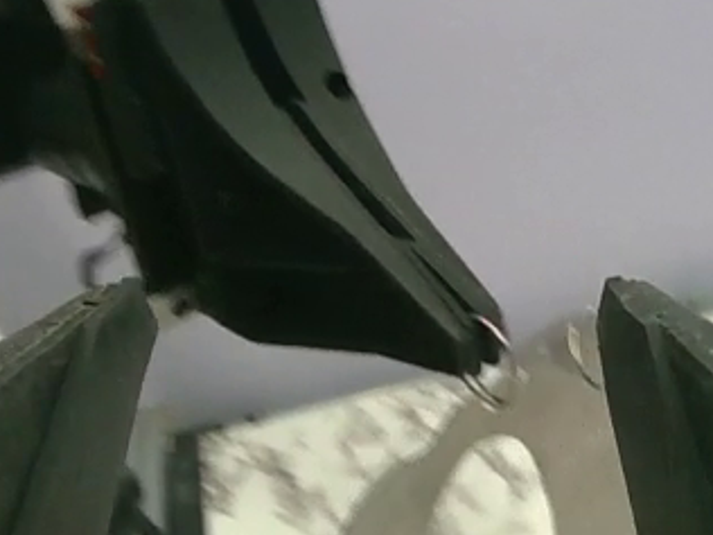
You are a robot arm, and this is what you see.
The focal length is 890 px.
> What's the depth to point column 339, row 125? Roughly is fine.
0.23 meters
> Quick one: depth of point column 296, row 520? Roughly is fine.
0.67 meters
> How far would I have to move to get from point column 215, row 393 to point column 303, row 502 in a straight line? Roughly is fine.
0.19 meters
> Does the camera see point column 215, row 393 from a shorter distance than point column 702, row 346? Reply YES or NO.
NO
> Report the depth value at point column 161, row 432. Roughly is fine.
0.81 meters
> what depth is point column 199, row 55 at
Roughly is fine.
0.22 meters
